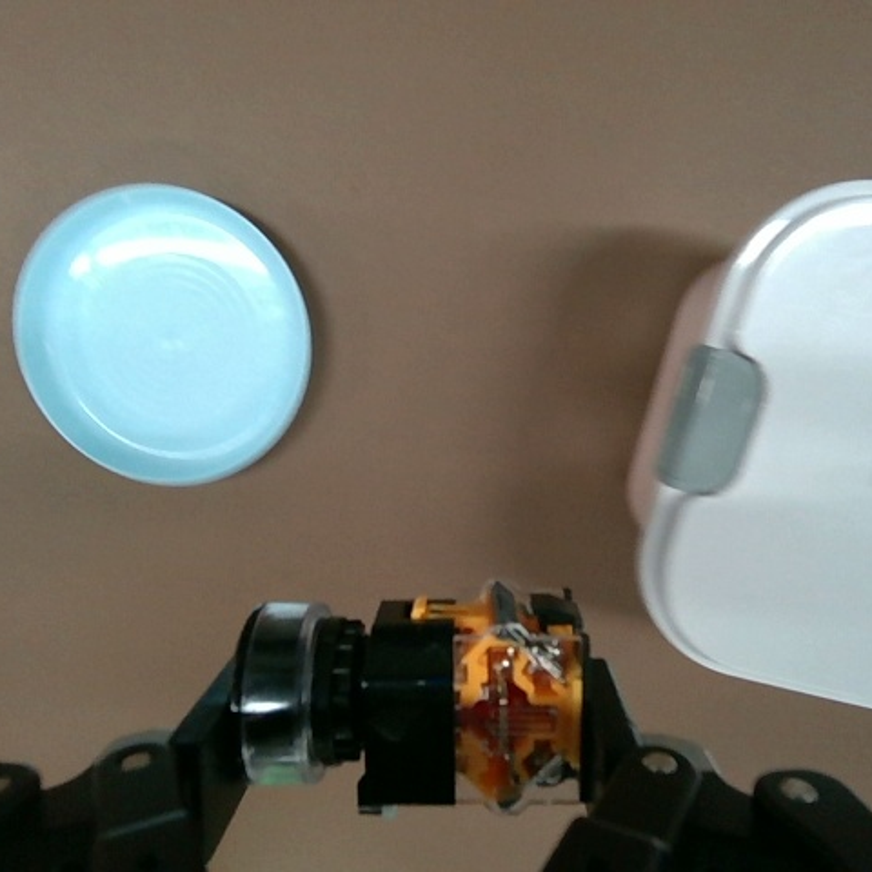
[request] From where this photo was taken, how far away is the item at x=502, y=702 in mm? A rough figure will do. Return JSON.
[reply] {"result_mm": 131}
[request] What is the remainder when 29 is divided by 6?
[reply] Five
[request] Judging by the image, how wide do you think the empty blue plate at x=162, y=333 is in mm? A rough figure will do. Return JSON.
[reply] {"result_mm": 189}
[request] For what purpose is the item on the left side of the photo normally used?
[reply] Serving or holding food
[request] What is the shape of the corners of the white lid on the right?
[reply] The visible corners of the white lid are rounded.
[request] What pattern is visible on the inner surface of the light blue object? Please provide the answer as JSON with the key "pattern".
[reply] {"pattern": "concentric rings"}
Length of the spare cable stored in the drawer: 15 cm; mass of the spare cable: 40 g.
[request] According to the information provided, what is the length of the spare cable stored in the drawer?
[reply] The spare cable stored in the drawer is 15 cm long.
